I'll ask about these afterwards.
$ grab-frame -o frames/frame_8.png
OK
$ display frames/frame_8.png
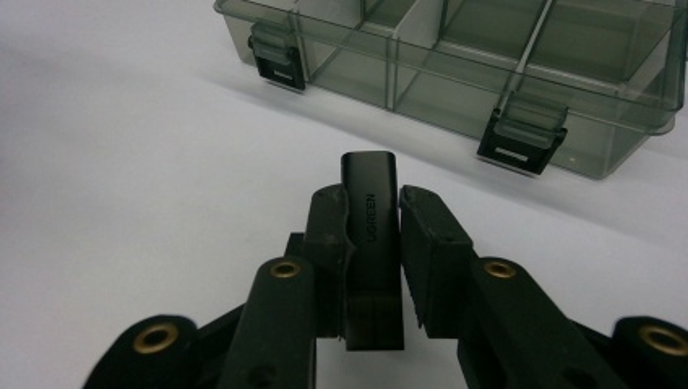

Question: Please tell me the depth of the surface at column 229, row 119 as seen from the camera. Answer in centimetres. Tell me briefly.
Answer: Close to 18 centimeters.

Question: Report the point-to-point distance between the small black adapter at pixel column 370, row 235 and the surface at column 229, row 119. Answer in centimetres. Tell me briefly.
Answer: 12 centimeters or so.

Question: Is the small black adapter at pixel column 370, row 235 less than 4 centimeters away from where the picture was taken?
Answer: no

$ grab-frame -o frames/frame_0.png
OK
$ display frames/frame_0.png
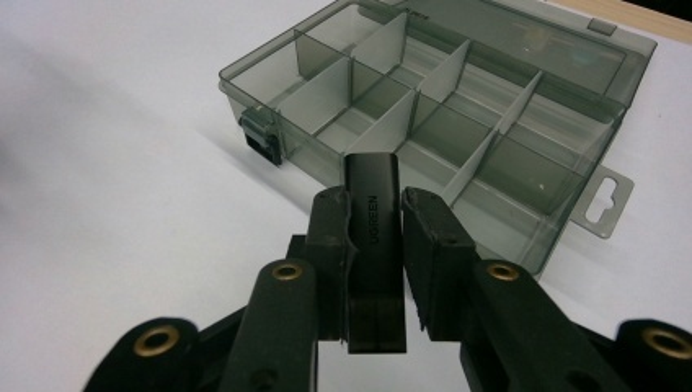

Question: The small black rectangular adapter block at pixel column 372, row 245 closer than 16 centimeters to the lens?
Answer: yes

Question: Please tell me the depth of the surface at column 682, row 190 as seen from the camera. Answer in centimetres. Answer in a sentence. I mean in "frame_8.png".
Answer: It's roughly 14 centimeters from the lens.

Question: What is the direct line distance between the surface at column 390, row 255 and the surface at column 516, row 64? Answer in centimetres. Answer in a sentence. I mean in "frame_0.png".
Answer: That's roughly 19 centimeters.

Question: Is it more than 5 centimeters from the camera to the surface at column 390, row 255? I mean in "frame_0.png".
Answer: yes

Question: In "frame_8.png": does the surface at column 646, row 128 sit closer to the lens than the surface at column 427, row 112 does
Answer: yes

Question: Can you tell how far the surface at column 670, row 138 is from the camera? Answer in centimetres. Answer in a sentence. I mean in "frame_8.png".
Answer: The surface at column 670, row 138 sits about 15 centimeters away.

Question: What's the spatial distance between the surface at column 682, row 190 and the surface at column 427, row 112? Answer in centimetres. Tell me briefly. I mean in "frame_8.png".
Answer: roughly 11 centimeters

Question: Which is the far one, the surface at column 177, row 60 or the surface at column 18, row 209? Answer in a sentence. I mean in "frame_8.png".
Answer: I'd go with the surface at column 177, row 60.

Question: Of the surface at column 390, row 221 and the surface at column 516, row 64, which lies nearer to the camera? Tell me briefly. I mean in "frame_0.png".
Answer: Closer: the surface at column 390, row 221

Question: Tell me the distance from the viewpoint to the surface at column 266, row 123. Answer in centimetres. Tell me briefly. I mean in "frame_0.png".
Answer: Maybe 20 centimeters.

